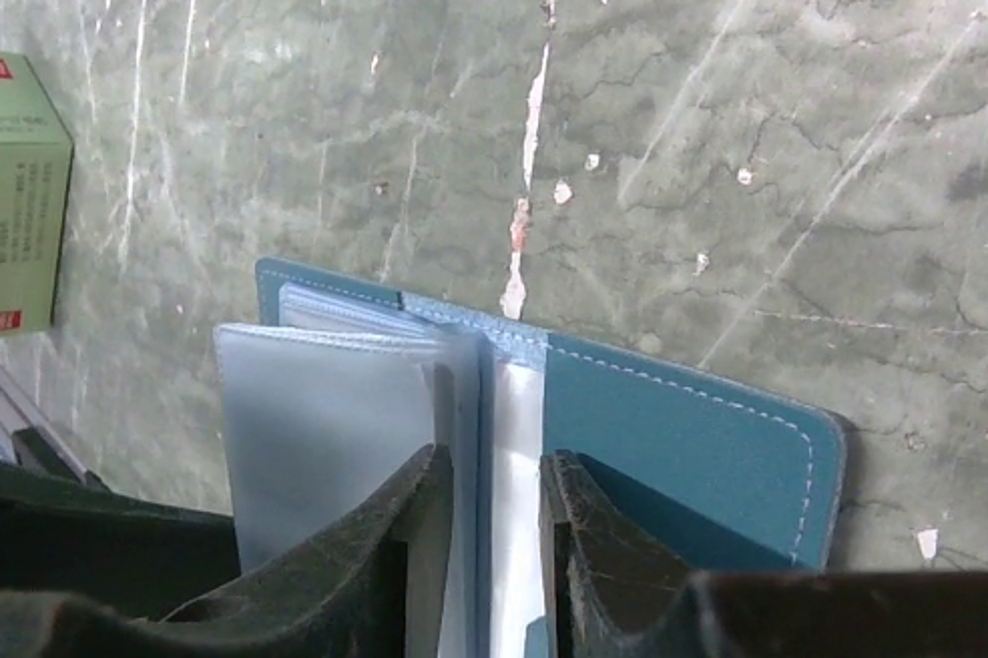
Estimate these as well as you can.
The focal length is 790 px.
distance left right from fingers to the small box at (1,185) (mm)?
Left 197 mm
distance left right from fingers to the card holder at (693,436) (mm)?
Right 30 mm
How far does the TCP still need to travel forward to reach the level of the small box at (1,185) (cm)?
Roughly 15.9 cm
